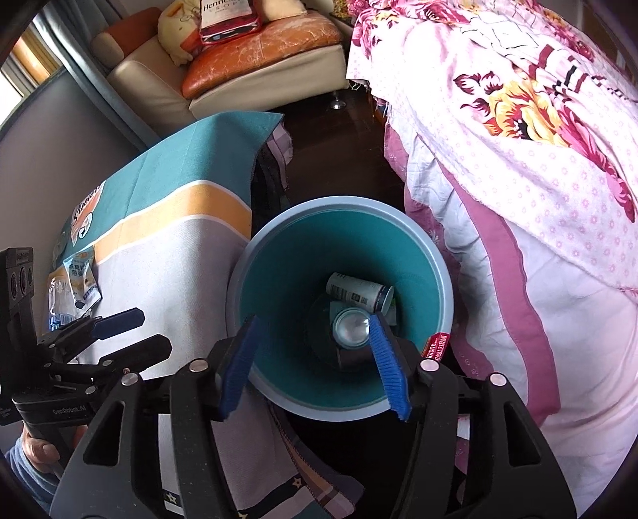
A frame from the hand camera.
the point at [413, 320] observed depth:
0.320 m
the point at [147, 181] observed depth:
0.302 m
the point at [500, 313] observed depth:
0.208 m
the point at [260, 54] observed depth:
0.632 m
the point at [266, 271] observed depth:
0.301 m
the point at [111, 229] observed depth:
0.289 m
